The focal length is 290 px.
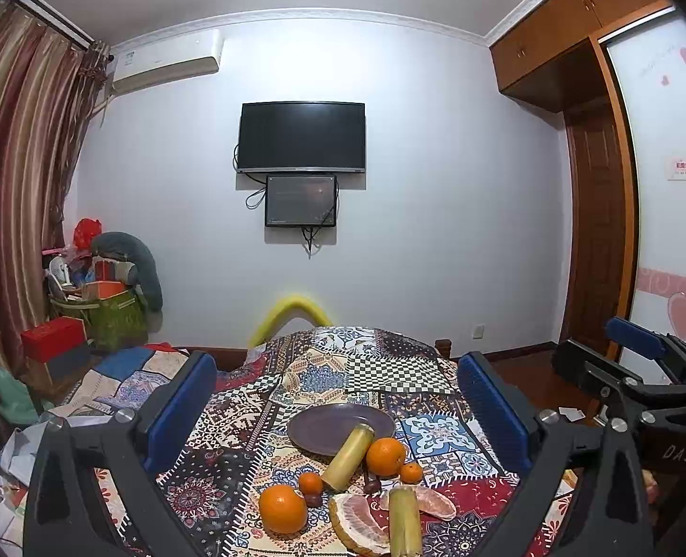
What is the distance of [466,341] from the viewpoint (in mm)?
1922

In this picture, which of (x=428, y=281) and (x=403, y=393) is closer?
(x=403, y=393)

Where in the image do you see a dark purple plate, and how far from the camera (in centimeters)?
[333, 423], 51.8 centimeters

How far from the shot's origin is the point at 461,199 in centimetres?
173.3

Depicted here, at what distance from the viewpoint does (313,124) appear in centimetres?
149.4

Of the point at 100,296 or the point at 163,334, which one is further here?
the point at 163,334

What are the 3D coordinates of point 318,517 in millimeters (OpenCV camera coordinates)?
(-29, 305, 276)

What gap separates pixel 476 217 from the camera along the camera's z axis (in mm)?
1765

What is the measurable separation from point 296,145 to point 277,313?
3.205 feet

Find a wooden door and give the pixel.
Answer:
(596,231)

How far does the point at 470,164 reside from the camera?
5.575ft

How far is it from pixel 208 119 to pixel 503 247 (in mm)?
2139

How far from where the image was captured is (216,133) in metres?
1.496

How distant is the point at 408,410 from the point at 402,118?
5.472 feet

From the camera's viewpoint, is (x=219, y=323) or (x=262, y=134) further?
(x=219, y=323)

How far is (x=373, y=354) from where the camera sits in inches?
33.03

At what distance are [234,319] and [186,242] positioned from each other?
55.4 cm

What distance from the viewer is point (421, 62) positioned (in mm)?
1545

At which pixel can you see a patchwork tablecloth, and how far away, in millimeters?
[338,373], 753 millimeters

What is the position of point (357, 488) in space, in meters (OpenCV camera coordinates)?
(0.023, 0.305, 0.342)
